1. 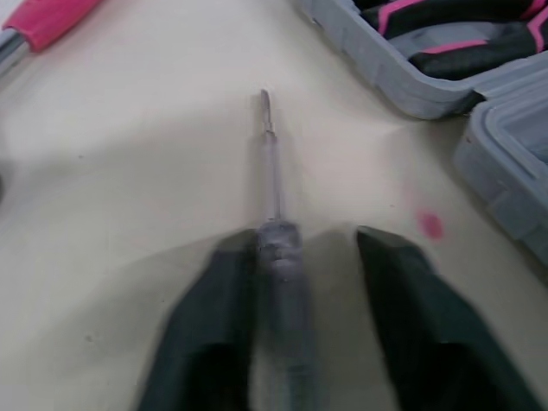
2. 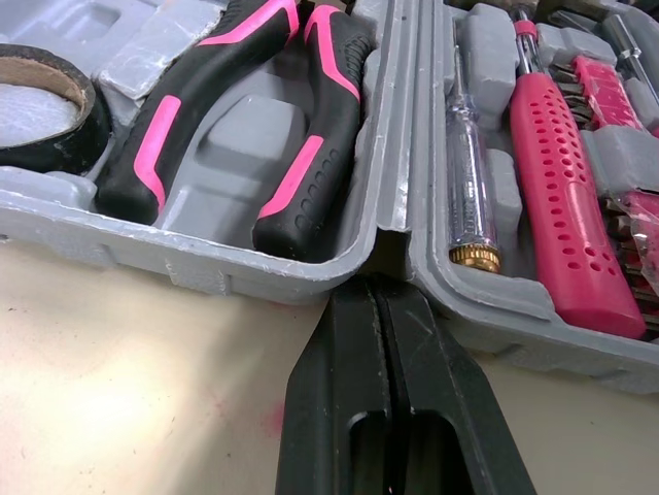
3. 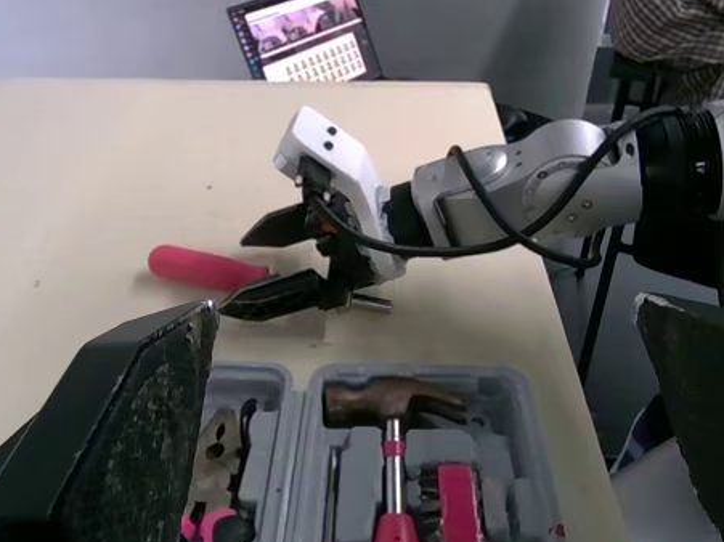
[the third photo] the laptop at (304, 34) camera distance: 105 cm.
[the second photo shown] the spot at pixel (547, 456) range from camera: 9 cm.
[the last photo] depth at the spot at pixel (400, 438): 31 cm.
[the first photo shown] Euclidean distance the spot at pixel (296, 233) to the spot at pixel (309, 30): 11 cm.
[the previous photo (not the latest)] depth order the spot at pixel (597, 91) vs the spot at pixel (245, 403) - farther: The spot at pixel (597, 91).
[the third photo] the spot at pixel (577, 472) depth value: 31 cm.
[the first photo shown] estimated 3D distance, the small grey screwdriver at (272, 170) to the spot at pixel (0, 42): 12 cm.
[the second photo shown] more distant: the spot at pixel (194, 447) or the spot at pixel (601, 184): The spot at pixel (601, 184).
